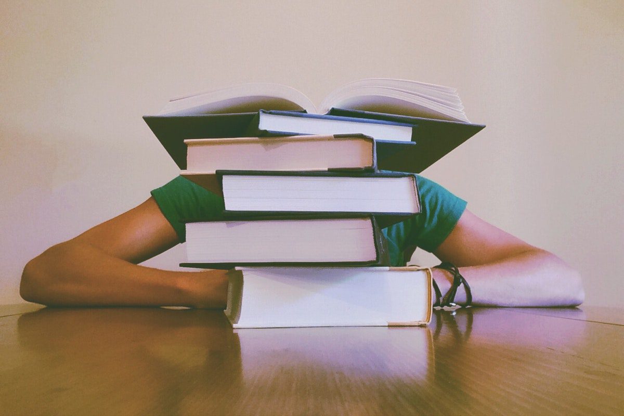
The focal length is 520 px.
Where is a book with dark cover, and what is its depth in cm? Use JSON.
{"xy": [387, 151], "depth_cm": 45.4}
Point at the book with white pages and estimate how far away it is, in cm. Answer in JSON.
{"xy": [337, 98], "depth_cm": 43.0}
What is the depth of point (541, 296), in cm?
65.4
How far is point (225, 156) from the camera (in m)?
0.42
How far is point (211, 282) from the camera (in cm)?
59.2
